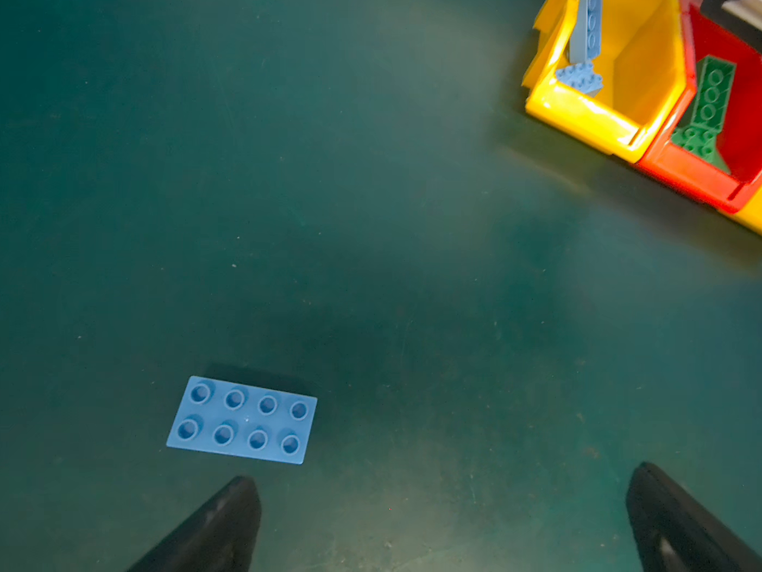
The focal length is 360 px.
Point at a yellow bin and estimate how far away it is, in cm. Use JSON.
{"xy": [644, 65], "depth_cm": 36.8}
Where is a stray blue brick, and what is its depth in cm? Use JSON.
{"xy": [232, 418], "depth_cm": 18.4}
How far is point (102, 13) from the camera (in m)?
0.249
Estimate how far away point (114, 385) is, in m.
0.188
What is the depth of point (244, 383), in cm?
20.7
